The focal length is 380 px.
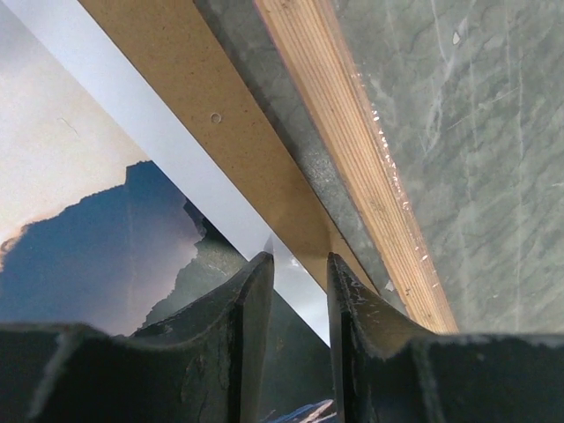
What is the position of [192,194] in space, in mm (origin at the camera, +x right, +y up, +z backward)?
(-31, 6, -138)

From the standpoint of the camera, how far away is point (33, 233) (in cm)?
13.9

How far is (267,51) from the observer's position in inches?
4.80

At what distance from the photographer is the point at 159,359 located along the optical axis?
44 millimetres

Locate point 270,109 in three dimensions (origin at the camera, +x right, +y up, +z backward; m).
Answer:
(-0.003, 0.035, -0.131)

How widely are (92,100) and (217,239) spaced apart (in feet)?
0.203

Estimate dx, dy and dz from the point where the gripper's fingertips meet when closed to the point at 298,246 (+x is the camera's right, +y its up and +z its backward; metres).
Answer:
(0.000, 0.004, -0.005)

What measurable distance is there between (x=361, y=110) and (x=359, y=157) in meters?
0.017

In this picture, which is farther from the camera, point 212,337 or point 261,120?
point 261,120

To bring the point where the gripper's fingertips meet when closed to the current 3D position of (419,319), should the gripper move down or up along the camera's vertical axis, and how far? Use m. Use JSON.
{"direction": "down", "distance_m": 0.035}

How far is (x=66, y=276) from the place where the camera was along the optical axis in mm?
149

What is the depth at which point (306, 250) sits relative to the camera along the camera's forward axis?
0.155 m

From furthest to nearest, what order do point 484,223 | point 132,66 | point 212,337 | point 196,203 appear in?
point 484,223, point 196,203, point 132,66, point 212,337

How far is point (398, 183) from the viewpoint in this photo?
14.9 cm

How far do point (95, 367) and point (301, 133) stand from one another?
0.111 metres

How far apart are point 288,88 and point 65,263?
0.337 feet

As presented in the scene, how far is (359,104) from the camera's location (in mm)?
132

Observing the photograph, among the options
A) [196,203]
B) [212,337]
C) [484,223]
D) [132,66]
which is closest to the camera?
[212,337]

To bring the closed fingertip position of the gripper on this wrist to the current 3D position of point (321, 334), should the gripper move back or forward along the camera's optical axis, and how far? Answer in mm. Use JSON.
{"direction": "forward", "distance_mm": 30}

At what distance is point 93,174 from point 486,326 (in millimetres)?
201

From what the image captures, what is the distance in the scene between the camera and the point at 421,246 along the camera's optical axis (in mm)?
166

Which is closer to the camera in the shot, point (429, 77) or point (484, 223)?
point (429, 77)

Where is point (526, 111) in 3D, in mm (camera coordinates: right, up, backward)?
(96, 39, -141)

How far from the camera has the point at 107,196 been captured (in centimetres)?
13.5

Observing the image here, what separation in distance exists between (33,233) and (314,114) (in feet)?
0.348

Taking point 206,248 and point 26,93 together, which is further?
point 206,248

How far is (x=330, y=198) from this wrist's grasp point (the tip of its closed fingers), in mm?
27
